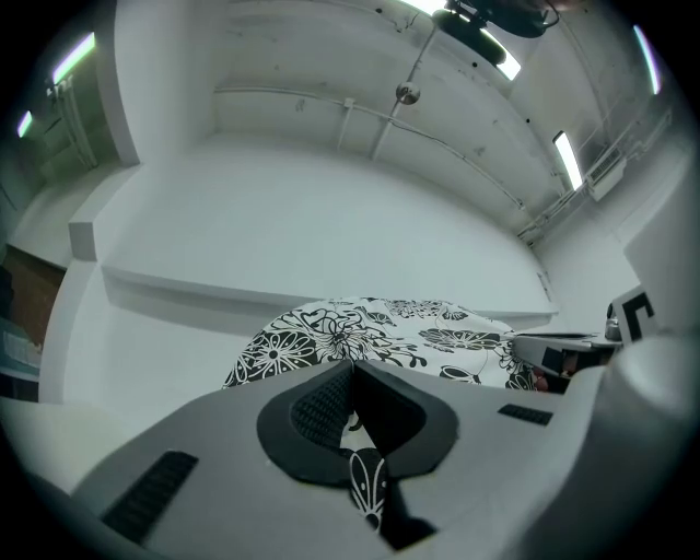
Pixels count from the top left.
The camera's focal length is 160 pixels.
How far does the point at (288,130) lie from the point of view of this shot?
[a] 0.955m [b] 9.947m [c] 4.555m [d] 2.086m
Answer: a
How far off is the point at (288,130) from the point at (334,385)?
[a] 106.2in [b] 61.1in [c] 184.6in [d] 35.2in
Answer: b
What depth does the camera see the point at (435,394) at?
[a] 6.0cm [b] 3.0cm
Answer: a
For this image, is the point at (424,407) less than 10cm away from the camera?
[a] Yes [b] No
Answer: a
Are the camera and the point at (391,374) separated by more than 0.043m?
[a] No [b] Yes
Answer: b
